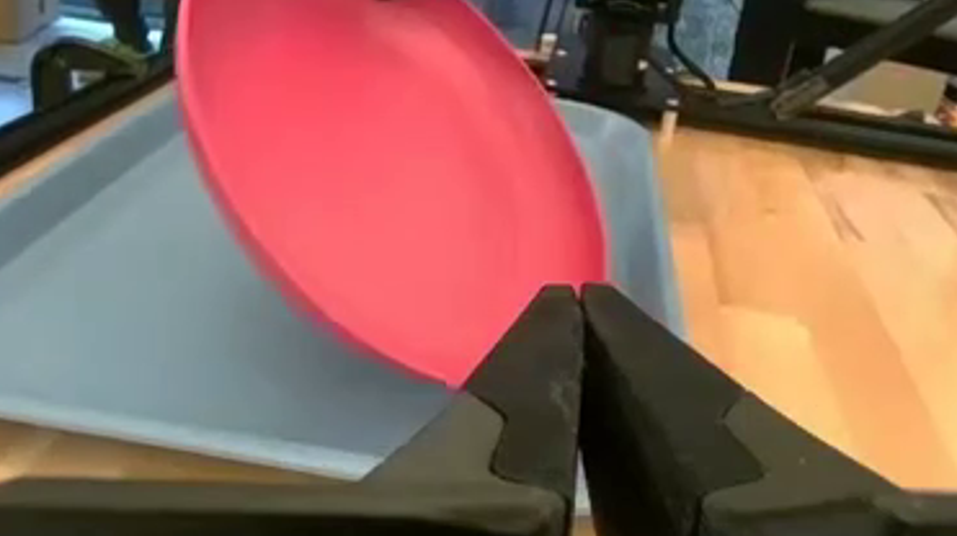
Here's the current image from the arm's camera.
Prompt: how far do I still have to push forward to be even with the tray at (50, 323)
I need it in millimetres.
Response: 239 millimetres

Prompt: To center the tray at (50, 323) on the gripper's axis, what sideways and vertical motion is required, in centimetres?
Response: 21.6 centimetres left; 13.9 centimetres down

